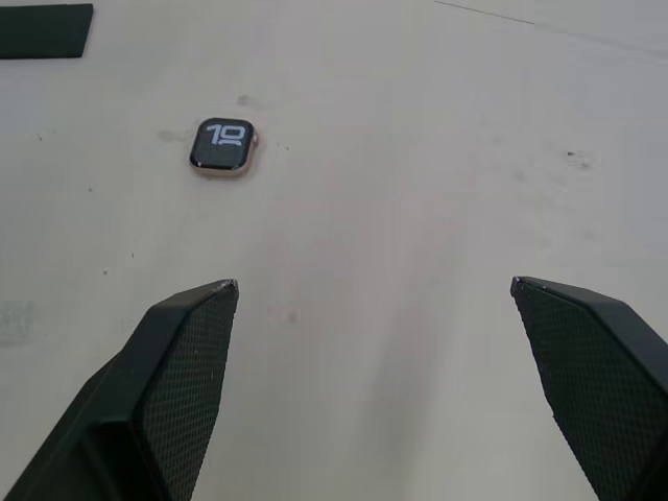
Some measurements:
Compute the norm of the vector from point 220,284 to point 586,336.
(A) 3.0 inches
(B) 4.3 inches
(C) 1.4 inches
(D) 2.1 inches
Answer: A
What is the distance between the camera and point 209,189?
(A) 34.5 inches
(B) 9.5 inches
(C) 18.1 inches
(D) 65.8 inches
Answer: B
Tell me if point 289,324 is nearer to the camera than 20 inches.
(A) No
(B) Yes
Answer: B
